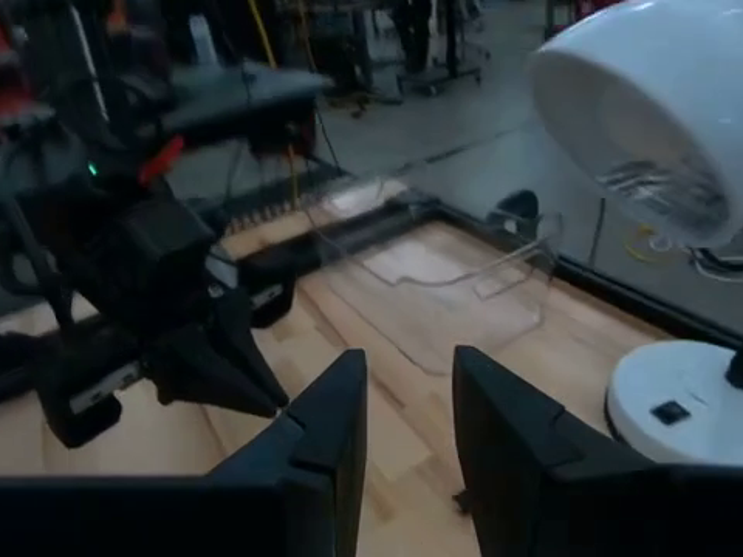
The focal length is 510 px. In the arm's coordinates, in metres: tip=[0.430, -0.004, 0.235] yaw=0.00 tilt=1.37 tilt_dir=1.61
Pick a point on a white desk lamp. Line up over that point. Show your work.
White desk lamp: pixel (678, 82)
Spot straight below the gripper: below the picture
Gap right in the picture: about 0.121 m
Gap up in the picture: about 0.122 m
Picture right, in the arm's axes = (cos(yaw), sin(yaw)) = (cos(0.00), sin(0.00)) = (1.000, 0.000)
Picture up, in the arm's axes = (-sin(yaw), cos(yaw)) = (0.000, 1.000)
Move = gap right * picture right + gap up * picture up = 0.121 * (1.000, 0.000) + 0.122 * (0.000, 1.000) = (0.121, 0.122) m
Goal = tip + move = (0.430, -0.004) + (0.121, 0.122) = (0.551, 0.118) m
Distance to move = sqrt(0.121^2 + 0.122^2) = 0.172 m
Lined up to begin with (within 0.02 m)? 0.172 >= 0.02, so no
